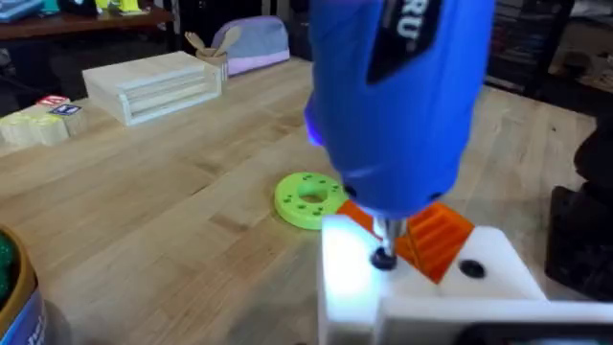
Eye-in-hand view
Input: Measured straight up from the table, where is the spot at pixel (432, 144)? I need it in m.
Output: 0.245
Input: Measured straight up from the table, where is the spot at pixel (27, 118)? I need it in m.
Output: 0.029
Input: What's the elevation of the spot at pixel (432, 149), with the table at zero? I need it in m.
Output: 0.243
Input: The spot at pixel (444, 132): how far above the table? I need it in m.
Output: 0.248
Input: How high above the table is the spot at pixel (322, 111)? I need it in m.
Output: 0.245
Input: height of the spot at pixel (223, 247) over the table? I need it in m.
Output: 0.000
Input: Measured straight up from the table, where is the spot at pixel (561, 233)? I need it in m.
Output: 0.016
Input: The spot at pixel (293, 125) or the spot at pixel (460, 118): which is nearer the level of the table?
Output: spot at pixel (293, 125)
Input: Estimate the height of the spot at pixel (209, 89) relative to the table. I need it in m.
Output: 0.016
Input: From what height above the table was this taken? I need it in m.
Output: 0.288
